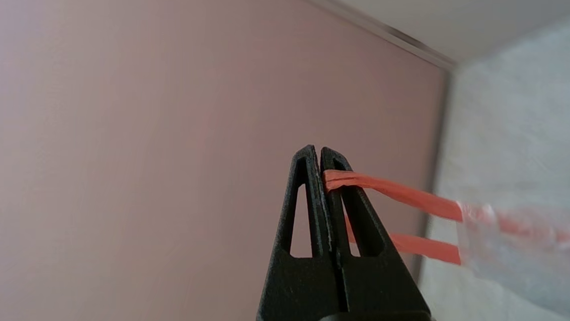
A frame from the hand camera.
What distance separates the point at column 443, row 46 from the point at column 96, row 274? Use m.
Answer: roughly 1.284 metres
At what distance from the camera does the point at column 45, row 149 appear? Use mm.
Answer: About 777 millimetres.
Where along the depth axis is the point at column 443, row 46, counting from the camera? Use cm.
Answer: About 115.2 centimetres.
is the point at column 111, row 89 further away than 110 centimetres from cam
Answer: No.
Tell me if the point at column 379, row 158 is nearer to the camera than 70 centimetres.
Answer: No.
